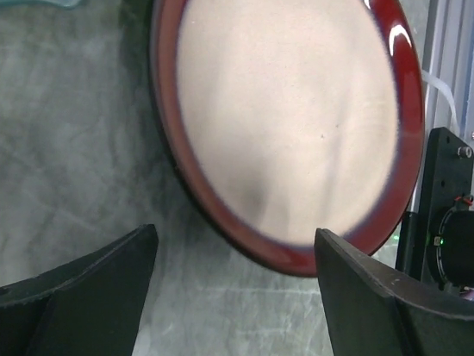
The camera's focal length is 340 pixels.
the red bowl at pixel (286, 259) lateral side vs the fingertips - right
